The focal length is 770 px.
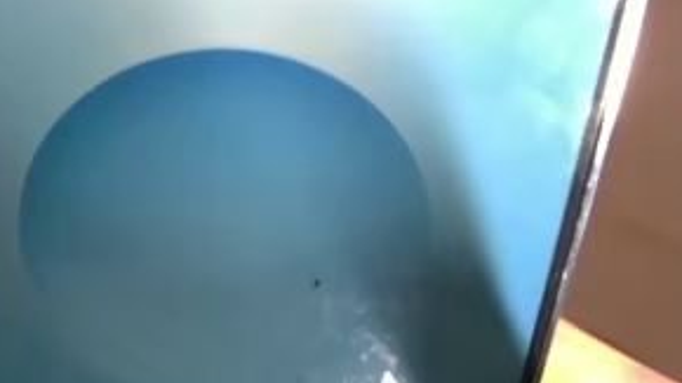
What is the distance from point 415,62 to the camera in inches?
2.91

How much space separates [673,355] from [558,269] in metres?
0.95

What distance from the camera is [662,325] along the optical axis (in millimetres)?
935

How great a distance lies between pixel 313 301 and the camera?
8.4 centimetres

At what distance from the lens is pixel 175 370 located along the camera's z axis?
3.37 inches

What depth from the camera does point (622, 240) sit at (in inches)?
35.64

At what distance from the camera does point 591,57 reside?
0.07 meters

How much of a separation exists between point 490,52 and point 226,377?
0.04 m

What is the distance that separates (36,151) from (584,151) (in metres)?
0.05

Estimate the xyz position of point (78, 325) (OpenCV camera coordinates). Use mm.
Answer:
(-29, 15, 82)

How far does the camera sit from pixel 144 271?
8.0 cm

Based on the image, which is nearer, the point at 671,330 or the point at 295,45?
the point at 295,45

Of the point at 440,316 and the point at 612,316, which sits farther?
the point at 612,316

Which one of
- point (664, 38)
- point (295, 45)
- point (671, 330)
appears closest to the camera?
point (295, 45)

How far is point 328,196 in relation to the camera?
0.259ft

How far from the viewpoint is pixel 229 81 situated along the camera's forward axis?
0.07 m

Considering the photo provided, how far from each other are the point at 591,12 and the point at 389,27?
18 millimetres

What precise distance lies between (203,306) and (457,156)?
0.102 feet

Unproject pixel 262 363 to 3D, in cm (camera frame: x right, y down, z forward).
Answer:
(-0.9, 1.9, 8.7)

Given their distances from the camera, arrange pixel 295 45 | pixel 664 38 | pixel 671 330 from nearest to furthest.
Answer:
pixel 295 45 → pixel 664 38 → pixel 671 330

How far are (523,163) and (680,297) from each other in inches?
36.08

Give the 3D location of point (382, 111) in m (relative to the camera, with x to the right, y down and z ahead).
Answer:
(0.004, -0.008, 0.076)

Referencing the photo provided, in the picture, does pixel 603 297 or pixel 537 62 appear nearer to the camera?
pixel 537 62
